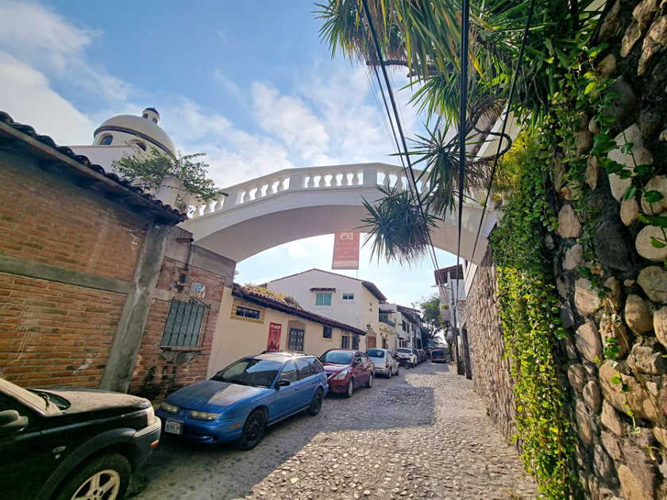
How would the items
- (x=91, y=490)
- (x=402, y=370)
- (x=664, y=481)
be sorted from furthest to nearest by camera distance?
1. (x=402, y=370)
2. (x=91, y=490)
3. (x=664, y=481)

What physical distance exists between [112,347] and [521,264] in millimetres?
6575

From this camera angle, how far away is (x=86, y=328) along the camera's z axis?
475cm

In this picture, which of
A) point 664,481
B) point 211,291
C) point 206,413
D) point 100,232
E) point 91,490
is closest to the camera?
point 664,481

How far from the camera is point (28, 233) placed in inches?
163

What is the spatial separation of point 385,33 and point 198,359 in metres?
7.61

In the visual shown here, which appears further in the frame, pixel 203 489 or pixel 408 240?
pixel 408 240

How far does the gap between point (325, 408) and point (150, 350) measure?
4.41 meters

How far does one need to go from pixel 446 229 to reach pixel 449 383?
890cm

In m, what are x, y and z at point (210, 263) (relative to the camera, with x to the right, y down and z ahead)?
(-3.37, 0.38, 7.67)

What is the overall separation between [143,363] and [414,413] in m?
6.17

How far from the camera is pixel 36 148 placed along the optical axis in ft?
12.6

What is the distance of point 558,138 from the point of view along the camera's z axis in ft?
8.03

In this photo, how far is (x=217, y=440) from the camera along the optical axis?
3.92 m

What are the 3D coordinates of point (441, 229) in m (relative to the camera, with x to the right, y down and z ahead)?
(2.42, -0.45, 6.28)

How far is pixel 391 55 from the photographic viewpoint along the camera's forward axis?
4.61m

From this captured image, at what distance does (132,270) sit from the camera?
553 centimetres

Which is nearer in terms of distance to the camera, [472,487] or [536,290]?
[536,290]

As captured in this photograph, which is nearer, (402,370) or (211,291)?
(211,291)

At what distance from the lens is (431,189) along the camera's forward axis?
4.36 m

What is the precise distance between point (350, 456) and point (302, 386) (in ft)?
6.67

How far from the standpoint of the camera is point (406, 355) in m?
21.0

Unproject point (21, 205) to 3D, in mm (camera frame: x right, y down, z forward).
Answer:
(-4565, -646, 4094)
